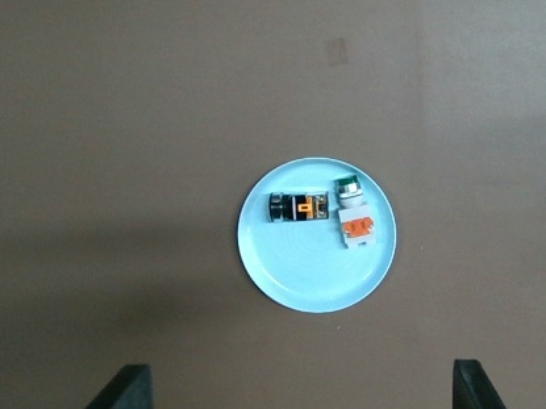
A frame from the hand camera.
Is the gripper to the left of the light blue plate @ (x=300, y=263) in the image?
No.

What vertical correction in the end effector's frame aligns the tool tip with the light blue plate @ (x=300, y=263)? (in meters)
down: 0.076

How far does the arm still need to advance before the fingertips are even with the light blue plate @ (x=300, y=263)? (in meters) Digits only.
0.440

